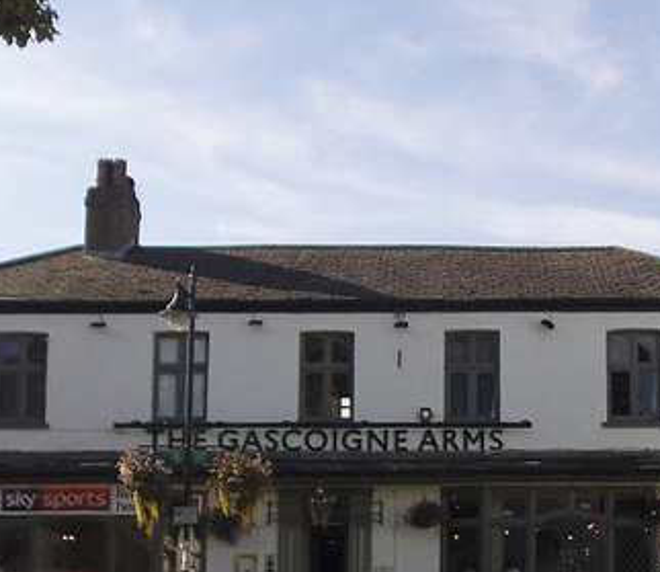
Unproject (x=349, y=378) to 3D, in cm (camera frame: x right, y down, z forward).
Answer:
(35, 167, 2349)

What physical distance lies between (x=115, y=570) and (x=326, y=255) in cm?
768

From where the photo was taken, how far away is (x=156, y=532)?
74.1 feet

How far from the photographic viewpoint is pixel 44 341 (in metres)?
24.0

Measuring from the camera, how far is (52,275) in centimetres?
2544

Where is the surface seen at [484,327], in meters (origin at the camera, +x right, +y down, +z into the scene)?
(2.78, 0.74, 23.37)

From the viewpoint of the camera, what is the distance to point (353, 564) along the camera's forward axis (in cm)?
2273

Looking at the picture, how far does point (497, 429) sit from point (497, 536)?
1.88 meters

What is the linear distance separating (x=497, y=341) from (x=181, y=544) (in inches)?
264

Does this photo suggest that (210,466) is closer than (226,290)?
Yes

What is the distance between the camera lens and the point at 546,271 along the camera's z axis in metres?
24.9

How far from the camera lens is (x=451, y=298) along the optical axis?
23489 millimetres

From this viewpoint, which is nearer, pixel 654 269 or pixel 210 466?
pixel 210 466

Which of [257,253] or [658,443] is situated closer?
[658,443]

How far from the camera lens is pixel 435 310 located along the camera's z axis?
925 inches

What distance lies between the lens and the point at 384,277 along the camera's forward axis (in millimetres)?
24820

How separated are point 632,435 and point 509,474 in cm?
255

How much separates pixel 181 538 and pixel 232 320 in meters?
4.19

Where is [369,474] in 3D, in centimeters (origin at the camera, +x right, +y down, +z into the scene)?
(67, 318, 2189)

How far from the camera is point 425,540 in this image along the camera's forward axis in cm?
2230

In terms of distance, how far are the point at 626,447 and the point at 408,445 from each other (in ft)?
12.5
